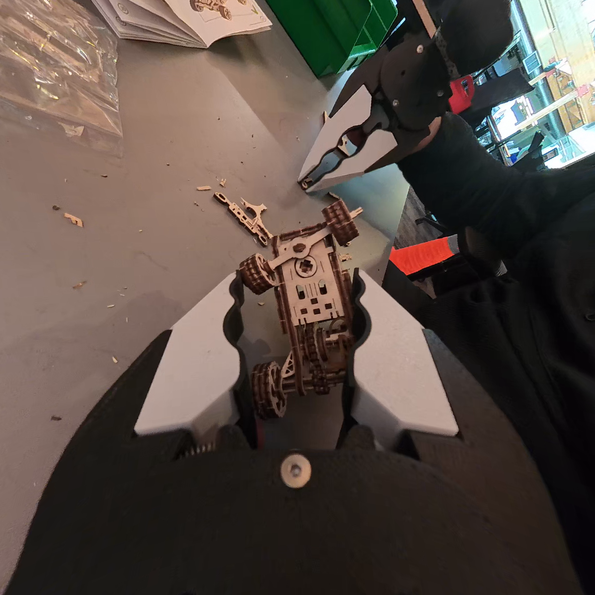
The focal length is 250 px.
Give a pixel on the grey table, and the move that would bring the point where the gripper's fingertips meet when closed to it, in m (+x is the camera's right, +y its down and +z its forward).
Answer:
(161, 145), offset (-0.100, -0.096, 0.031)

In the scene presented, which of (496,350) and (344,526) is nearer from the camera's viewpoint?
(344,526)

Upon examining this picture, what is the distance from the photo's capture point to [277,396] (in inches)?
5.48

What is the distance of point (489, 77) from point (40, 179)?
177.80 inches

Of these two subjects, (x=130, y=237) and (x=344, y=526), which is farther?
(x=130, y=237)

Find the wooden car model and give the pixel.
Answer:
(309, 299)

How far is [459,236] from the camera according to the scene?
1.251 feet

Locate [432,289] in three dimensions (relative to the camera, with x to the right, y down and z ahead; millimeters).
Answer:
(1283, -72, 2367)

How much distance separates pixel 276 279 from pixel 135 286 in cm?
8.2

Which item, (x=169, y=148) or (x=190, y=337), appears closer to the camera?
(x=190, y=337)

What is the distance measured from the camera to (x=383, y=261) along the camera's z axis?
352 millimetres

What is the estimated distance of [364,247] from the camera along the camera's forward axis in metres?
0.330

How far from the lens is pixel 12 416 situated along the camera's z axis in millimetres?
103

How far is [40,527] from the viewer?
0.148ft

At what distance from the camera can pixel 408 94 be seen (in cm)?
23.6

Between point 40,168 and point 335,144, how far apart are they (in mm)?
229

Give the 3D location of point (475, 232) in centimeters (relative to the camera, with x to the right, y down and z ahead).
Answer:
(27.4, -9.9, 38.3)

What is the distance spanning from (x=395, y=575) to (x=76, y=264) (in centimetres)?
17.1

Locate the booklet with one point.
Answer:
(193,19)

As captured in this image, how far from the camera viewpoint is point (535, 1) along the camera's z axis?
365.6 centimetres
